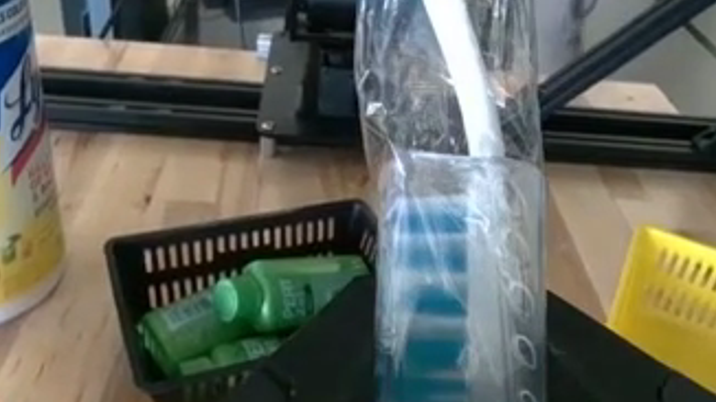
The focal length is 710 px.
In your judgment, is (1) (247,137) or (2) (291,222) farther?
(1) (247,137)

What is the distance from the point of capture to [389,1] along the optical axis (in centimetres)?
9.8

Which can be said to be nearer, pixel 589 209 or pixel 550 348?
pixel 550 348

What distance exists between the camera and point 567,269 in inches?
19.87

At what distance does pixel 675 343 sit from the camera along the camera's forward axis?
0.448 m

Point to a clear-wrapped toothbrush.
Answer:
[444,174]

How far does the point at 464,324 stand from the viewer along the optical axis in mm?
85

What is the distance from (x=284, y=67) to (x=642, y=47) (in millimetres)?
316

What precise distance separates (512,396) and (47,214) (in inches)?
14.97

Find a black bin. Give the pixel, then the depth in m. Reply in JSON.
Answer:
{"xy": [247, 293], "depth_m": 0.377}

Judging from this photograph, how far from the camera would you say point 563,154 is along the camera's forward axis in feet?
2.068

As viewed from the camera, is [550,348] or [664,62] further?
[664,62]

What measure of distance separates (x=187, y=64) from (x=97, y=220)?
25.4cm

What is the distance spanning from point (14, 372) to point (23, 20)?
7.25 inches

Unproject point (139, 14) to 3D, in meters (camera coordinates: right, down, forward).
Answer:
(-0.619, -0.531, 2.035)

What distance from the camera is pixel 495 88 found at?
91 mm

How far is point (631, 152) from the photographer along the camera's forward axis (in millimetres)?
630

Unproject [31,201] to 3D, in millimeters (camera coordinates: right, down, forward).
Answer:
(-178, 0, 392)

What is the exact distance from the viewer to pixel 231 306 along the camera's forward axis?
375 mm
